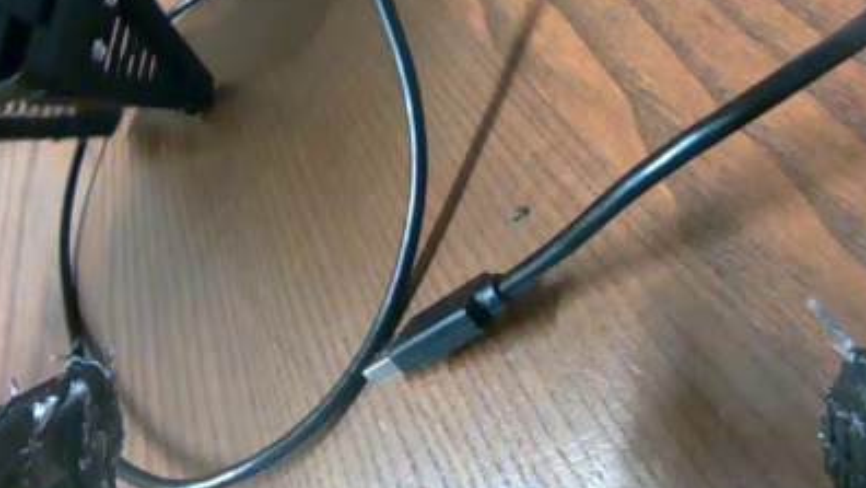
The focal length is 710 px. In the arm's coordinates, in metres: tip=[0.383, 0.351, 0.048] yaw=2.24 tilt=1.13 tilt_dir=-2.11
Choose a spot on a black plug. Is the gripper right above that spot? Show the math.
Black plug: at (445, 329)
Where the gripper would land: (633, 484)
Error right in the image ≈ -0.034 m
Error up in the image ≈ 0.033 m
Image right, in the arm's axes = (cos(yaw), sin(yaw)) = (cos(2.24), sin(2.24)) = (-0.620, 0.784)
Image up, in the arm's axes = (-sin(yaw), cos(yaw)) = (-0.784, -0.620)
Move = error right × image right + error up × image up = -0.034 × (-0.620, 0.784) + 0.033 × (-0.784, -0.620) = (-0.005, -0.047) m
Goal = tip + move = (0.383, 0.351) + (-0.005, -0.047) = (0.378, 0.304) m
Length of the move = √((-0.005)² + (-0.047)²) = 0.047 m
Lined up (within 0.02 m)? 0.047 ≥ 0.02, so no
